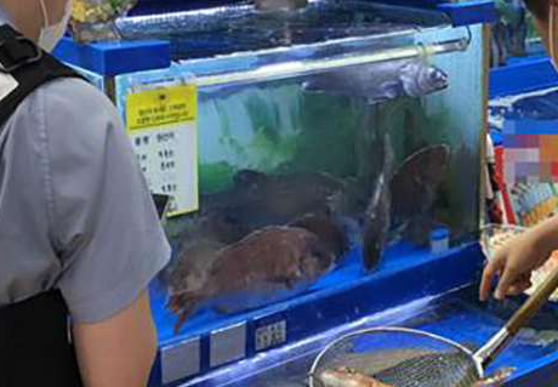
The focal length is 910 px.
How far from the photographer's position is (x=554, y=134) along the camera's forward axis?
8.18ft

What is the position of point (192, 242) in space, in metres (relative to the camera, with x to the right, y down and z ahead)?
(-0.20, 0.11, 2.11)

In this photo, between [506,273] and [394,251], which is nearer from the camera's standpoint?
[506,273]

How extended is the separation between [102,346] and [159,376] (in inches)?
35.6

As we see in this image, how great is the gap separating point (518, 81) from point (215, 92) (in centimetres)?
199

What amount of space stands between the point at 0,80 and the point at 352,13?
1719 millimetres

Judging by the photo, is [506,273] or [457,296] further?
[457,296]

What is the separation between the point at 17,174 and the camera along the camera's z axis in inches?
42.2

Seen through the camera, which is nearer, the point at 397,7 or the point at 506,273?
the point at 506,273

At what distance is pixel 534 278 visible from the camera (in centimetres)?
262

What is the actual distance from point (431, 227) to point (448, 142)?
25 centimetres

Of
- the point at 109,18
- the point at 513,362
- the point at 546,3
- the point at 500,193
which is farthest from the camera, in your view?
the point at 500,193

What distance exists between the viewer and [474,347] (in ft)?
7.50

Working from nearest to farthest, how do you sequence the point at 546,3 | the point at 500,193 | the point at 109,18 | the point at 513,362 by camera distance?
the point at 546,3, the point at 109,18, the point at 513,362, the point at 500,193

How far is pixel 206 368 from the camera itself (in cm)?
213

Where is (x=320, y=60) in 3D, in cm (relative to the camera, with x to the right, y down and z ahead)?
(10, -32, 221)

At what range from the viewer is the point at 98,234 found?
3.73 feet

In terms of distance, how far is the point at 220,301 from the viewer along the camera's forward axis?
2.18 meters

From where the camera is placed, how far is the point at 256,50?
6.95ft

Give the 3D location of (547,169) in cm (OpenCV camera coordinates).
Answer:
(73, -7, 247)

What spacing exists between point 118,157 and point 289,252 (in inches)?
46.7

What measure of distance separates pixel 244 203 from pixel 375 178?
0.42m

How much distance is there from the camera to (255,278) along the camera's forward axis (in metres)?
2.23
